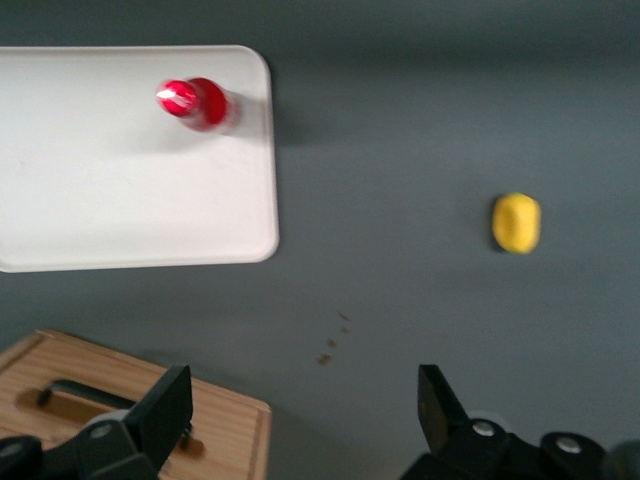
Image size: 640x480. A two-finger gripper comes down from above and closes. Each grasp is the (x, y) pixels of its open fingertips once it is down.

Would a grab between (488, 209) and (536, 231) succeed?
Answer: Yes

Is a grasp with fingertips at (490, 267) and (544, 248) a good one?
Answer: No

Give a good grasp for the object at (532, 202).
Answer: [[485, 229], [541, 214]]

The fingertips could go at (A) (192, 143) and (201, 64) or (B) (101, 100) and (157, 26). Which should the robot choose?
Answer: A

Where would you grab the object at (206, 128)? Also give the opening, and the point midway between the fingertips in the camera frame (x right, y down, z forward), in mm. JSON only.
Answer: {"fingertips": [[181, 145], [204, 62]], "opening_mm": 73, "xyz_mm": [-113, -117, 330]}

